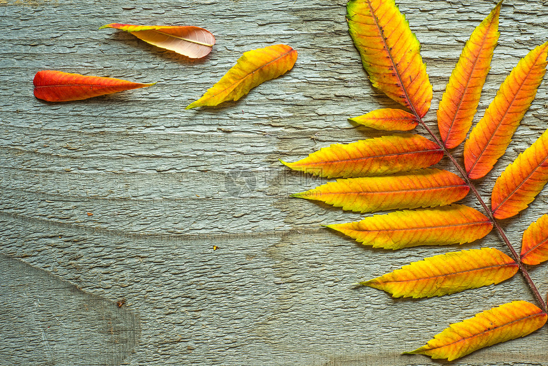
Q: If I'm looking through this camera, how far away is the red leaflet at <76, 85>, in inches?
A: 7.3 inches.
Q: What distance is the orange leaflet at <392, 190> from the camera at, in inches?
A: 7.0 inches.
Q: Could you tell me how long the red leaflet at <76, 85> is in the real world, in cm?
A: 5.9 centimeters.
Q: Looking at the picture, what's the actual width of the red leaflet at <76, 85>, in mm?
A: 12 millimeters.
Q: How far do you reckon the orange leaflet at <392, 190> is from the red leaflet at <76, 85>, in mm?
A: 160 millimeters.
